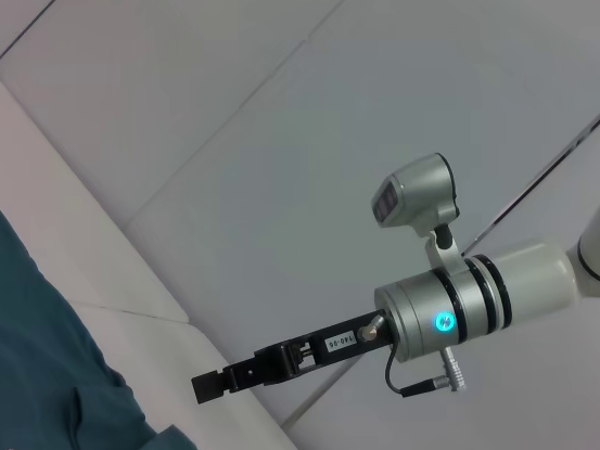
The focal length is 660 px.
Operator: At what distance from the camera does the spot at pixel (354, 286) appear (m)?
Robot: Close to 0.892 m.
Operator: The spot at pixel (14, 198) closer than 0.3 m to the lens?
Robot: No
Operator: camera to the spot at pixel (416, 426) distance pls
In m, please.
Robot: Approximately 0.839 m.
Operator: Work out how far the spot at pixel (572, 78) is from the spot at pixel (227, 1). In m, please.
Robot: Straight line: 0.510 m.
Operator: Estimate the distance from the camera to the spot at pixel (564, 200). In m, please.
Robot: 0.838 m, roughly.
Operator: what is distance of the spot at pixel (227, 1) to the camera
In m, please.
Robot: It's roughly 1.019 m from the lens.
